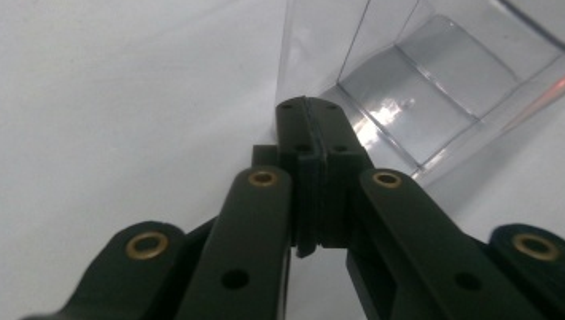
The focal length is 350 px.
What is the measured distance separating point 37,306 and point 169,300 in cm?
8.9

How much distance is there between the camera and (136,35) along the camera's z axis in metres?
0.17

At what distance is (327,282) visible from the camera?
4.97 inches

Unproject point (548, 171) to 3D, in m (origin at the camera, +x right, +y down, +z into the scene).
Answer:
(0.120, 0.005, 0.154)

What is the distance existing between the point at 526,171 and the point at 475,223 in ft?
0.13

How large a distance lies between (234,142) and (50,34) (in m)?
0.10

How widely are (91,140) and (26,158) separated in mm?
25

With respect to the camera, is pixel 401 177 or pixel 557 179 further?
pixel 557 179

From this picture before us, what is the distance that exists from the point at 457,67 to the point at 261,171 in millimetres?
140

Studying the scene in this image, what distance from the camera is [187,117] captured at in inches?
5.88

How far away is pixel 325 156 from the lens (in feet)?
0.29

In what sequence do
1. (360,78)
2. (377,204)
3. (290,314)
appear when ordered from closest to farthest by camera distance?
(377,204) → (290,314) → (360,78)

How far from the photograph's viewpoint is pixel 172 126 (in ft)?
0.48

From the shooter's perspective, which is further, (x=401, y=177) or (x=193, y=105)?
(x=193, y=105)

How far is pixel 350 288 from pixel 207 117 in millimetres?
91

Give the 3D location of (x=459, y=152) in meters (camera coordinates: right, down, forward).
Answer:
(0.079, -0.004, 0.154)

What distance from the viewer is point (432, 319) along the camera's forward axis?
0.05 m

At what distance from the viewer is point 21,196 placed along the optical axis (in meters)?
0.13

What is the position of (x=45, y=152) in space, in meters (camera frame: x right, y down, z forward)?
(-0.095, -0.003, 0.137)

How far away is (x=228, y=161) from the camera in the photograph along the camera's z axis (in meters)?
0.14

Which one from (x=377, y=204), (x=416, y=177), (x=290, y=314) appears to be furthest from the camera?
(x=416, y=177)

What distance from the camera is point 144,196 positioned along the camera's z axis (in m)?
0.13
